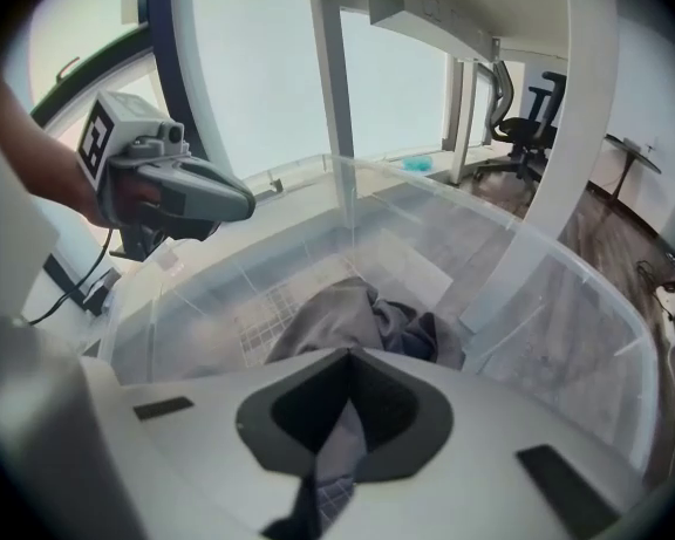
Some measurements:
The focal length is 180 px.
How long would a straight line from the spot at column 428, row 122 to the spot at column 434, row 260 be (cm)?
=> ~138.4 cm.
Distance from camera: which is greater, the spot at column 428, row 134 or the spot at column 471, row 148?
=> The spot at column 471, row 148.
please estimate depth for the spot at column 316, row 109
Give it in cm.
=> ~65.0 cm.
does the camera sit more than 200 cm from the spot at column 428, row 122
=> No.
farther from camera: the spot at column 268, row 163 or the spot at column 434, row 260?
=> The spot at column 268, row 163.
